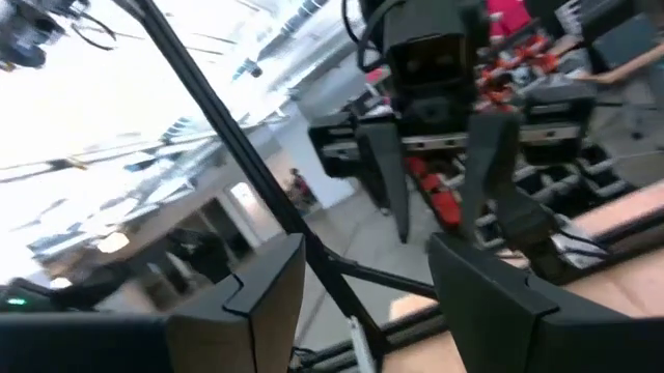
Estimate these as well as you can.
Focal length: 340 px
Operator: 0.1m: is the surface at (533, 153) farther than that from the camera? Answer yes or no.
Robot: Yes.
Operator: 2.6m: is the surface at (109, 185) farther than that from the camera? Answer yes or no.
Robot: Yes.
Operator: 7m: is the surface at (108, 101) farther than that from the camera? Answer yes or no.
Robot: No.
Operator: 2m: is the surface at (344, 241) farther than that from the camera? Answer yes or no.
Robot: Yes.
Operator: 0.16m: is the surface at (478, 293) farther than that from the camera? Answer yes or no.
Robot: No.
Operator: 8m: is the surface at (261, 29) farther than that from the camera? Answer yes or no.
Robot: No.
